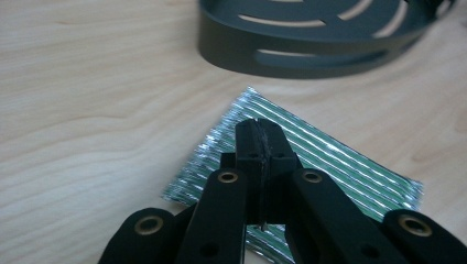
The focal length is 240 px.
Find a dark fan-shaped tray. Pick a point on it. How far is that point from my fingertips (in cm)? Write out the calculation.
Where the fingertips would meet: pixel (253, 147), depth ≈ 11.4 cm
Dark fan-shaped tray: pixel (281, 39), depth ≈ 16.4 cm
Ahead = object depth - fingertip depth = 16.4 - 11.4 = 5.0 cm
Right of the fingertips ≈ 2.3 cm
Down from the fingertips ≈ -7.1 cm
Total distance = √(ahead² + right² + down²) = √(5.0² + 2.3² + (-7.1)²) = 9.0 cm
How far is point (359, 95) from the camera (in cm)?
19.7
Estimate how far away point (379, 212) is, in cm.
14.2
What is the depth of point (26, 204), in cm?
12.7
